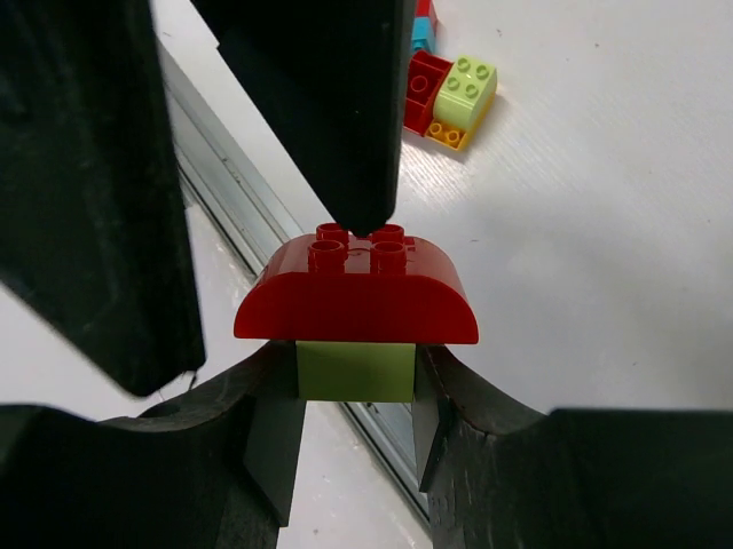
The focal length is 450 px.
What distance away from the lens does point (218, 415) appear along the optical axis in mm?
70

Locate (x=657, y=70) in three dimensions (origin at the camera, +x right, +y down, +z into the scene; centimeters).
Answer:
(21.1, -15.1, 33.4)

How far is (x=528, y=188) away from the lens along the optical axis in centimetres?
35.4

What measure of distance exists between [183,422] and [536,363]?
31.6 cm

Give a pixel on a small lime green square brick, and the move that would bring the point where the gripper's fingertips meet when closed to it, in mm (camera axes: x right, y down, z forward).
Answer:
(355, 367), offset (0, 7, -28)

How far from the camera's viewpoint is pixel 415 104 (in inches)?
13.66

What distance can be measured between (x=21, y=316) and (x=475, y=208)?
525 millimetres

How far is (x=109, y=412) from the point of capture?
0.463m

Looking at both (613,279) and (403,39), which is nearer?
(403,39)

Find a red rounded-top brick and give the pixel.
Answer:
[355, 302]

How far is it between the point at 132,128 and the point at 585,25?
40.6 cm

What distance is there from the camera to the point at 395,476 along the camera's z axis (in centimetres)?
37.1

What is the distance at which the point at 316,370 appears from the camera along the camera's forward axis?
0.121 metres

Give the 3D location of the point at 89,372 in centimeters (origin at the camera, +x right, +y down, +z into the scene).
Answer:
(-30.8, 10.9, 47.7)

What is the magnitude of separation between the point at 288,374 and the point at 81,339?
56mm

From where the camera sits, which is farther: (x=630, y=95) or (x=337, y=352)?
(x=630, y=95)

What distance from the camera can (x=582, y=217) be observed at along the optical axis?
34.0 centimetres

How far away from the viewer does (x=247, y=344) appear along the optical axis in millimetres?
411

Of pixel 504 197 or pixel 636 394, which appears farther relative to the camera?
pixel 504 197
